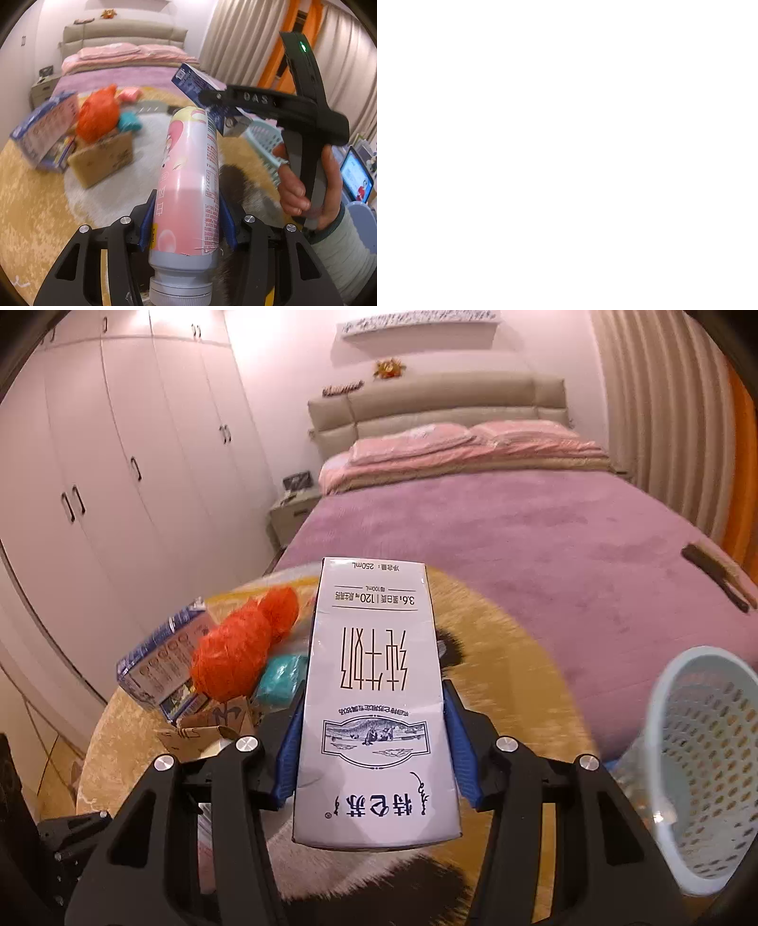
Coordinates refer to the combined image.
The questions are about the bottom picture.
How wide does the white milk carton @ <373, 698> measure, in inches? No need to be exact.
2 inches
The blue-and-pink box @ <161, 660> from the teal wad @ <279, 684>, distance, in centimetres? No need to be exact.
Straight line: 14 centimetres.
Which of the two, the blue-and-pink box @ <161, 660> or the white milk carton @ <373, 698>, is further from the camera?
The more distant is the blue-and-pink box.
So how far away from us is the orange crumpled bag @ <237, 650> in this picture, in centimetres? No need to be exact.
Its depth is about 22 centimetres.
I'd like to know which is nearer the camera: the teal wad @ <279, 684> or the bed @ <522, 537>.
Going with the teal wad.
